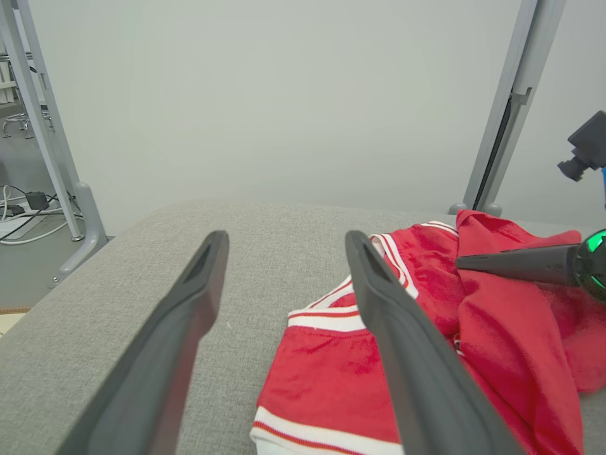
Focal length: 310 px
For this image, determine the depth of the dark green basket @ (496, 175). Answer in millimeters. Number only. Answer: Not visible.
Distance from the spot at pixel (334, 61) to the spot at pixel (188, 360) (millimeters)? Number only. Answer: 667
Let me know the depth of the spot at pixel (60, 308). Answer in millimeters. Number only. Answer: 277
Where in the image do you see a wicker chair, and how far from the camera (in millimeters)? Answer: Not in the image.
